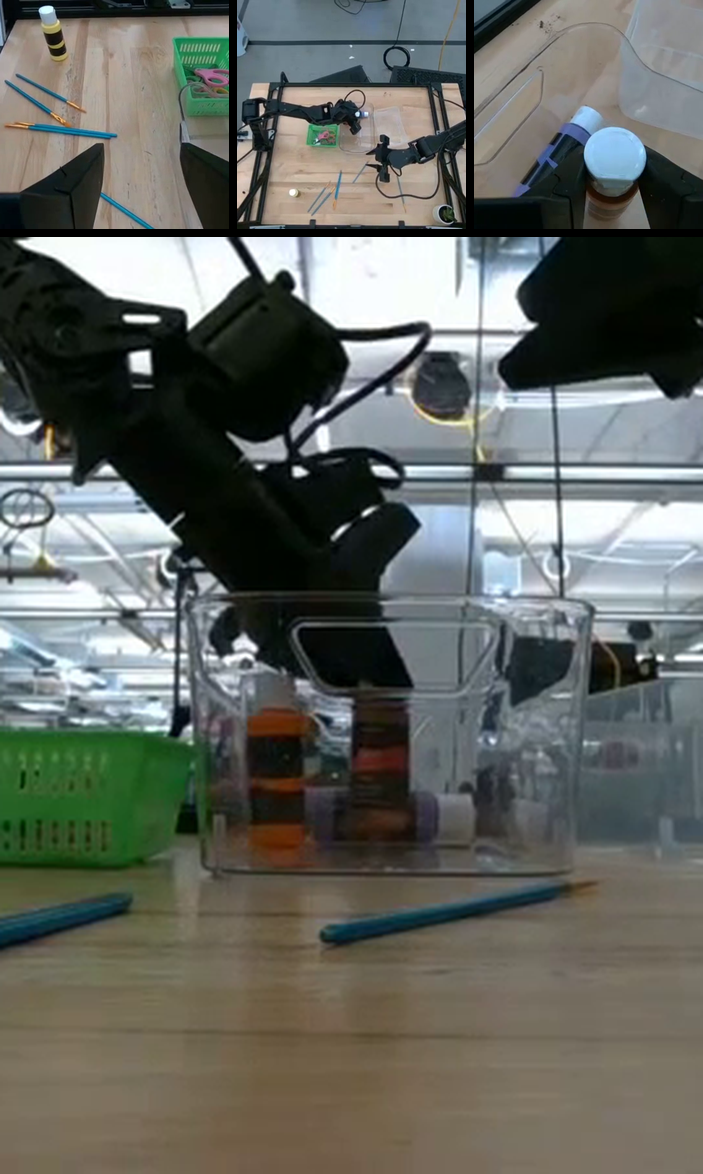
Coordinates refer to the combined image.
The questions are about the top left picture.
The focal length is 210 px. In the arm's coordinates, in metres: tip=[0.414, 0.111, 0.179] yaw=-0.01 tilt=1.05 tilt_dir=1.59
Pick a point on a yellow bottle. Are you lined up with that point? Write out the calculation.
Yellow bottle: at (54, 35)
Where the gripper would land, going straight down: (137, 225)
Offset right in the picture ≈ -0.141 m
Offset up in the picture ≈ 0.300 m
Picture right, in the arm's axes = (cos(yaw), sin(yaw)) = (cos(-0.01), sin(-0.01)) = (1.000, -0.010)
Picture up, in the arm's axes = (-sin(yaw), cos(yaw)) = (0.010, 1.000)
Move = offset right × picture right + offset up × picture up = -0.141 × (1.000, -0.010) + 0.300 × (0.010, 1.000) = (-0.138, 0.301) m
New position = tip + move = (0.414, 0.111) + (-0.138, 0.301) = (0.276, 0.412) m
Distance to move = √((-0.138)² + 0.301²) = 0.331 m
Lined up (within 0.02 m)? 0.331 ≥ 0.02, so no
